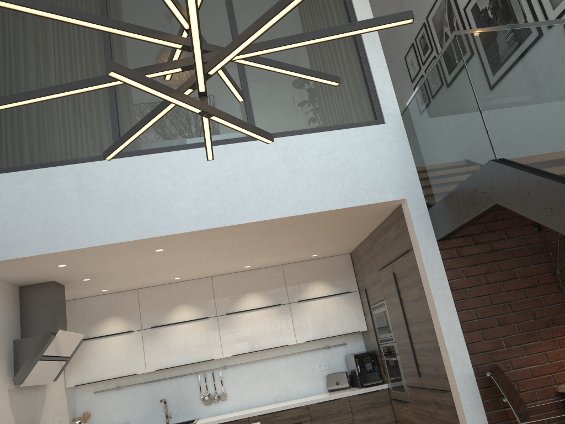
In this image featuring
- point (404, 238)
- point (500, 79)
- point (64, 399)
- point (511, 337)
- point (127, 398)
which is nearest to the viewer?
point (500, 79)

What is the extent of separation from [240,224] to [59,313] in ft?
6.74

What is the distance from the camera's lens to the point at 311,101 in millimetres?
4337

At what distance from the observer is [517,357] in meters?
3.79

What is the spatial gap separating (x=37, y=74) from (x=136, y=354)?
310 cm

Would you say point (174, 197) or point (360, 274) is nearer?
point (174, 197)

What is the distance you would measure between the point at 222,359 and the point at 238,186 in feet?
9.00

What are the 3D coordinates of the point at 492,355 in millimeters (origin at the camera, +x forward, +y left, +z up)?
(3766, -1620, -1106)

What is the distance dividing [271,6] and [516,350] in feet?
12.0

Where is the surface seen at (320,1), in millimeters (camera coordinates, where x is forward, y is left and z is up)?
(4671, -361, 2010)

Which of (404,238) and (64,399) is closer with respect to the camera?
(404,238)

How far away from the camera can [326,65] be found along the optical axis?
14.7 feet

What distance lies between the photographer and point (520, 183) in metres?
2.82

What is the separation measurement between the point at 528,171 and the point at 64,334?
3940 mm

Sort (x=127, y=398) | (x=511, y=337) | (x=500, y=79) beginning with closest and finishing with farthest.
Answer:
(x=500, y=79)
(x=511, y=337)
(x=127, y=398)

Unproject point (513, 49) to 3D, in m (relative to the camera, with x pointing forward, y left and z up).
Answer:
(2.77, -1.31, 0.92)

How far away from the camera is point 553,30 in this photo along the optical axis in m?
2.45

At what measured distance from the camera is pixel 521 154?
2.84 meters

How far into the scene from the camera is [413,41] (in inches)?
256

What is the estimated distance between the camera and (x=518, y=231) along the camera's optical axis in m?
4.09

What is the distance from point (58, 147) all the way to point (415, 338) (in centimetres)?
346

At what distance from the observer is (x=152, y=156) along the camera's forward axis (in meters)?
3.99

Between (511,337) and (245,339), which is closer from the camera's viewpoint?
(511,337)
